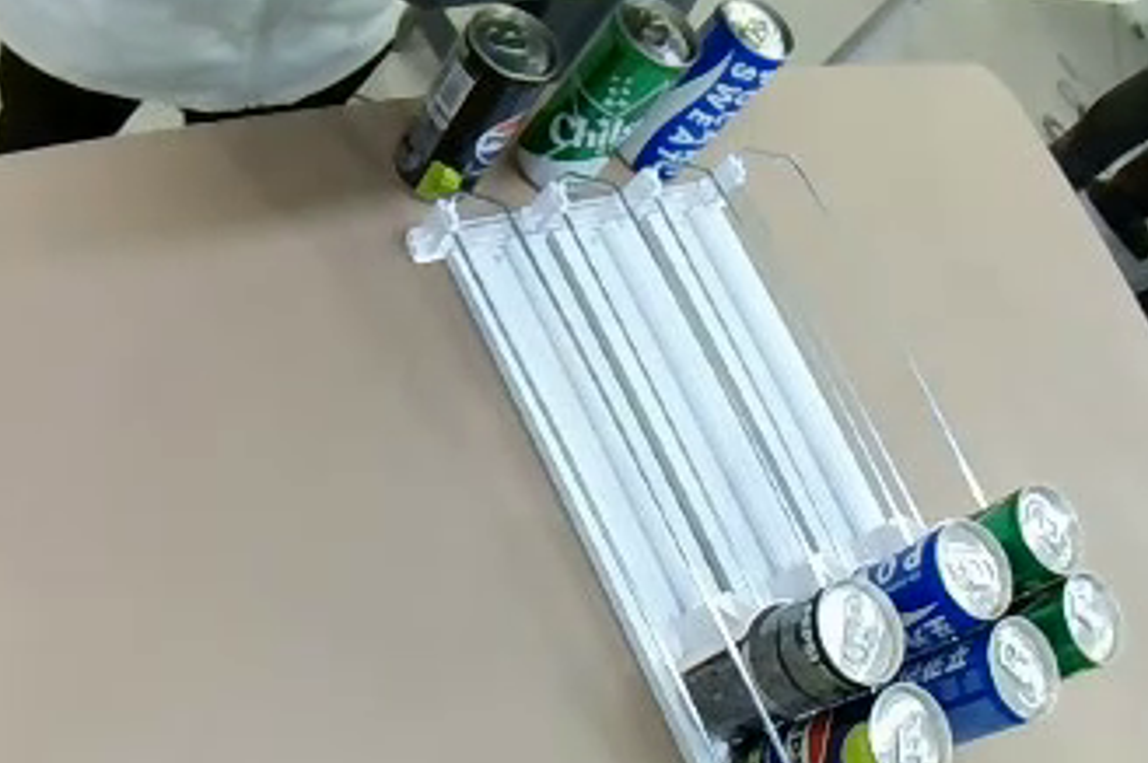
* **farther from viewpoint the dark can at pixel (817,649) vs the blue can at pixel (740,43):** The blue can.
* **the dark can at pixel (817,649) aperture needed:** 2.1 inches.
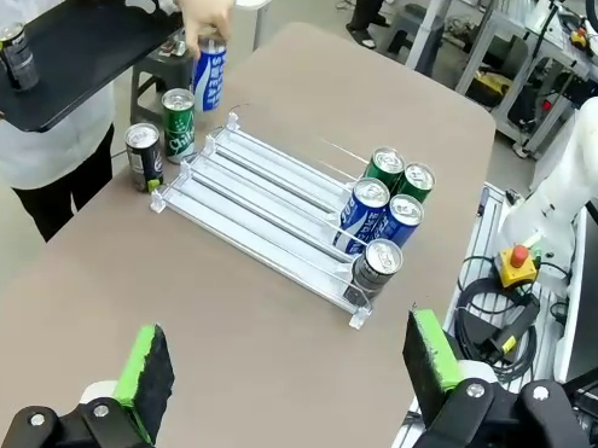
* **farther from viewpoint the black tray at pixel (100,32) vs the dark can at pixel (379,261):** The black tray.
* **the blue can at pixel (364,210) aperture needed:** 2.2 inches.
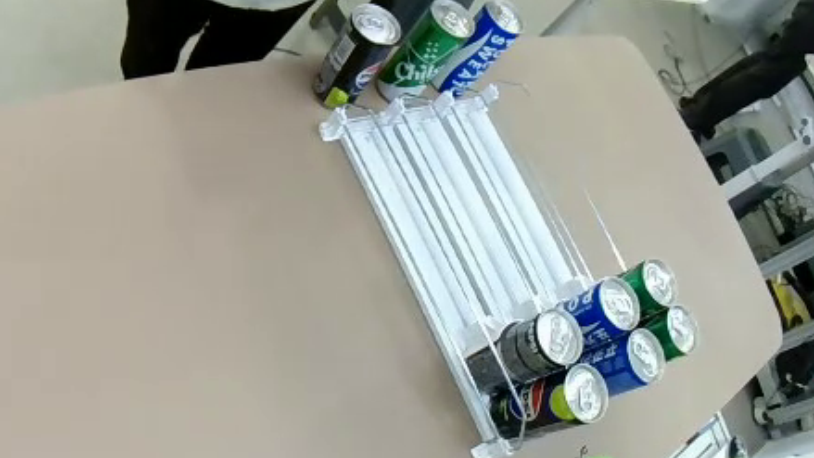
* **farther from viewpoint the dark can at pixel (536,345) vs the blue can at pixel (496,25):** The blue can.
